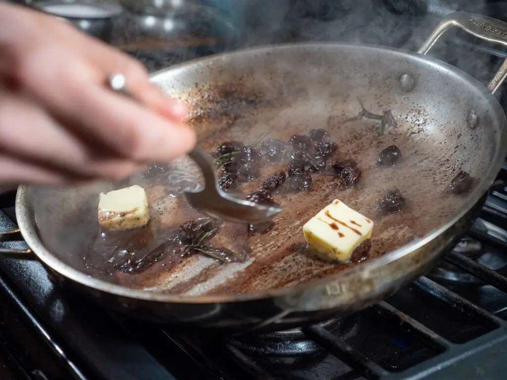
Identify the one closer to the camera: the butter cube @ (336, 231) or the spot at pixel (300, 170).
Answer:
butter cube @ (336, 231)
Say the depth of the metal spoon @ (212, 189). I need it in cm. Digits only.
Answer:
39.0
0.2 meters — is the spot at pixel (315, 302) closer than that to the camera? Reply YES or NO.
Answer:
NO
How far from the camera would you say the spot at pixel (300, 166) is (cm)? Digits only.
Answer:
50.8
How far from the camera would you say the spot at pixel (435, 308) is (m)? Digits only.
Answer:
0.438
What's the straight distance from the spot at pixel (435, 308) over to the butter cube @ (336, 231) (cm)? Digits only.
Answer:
7.7
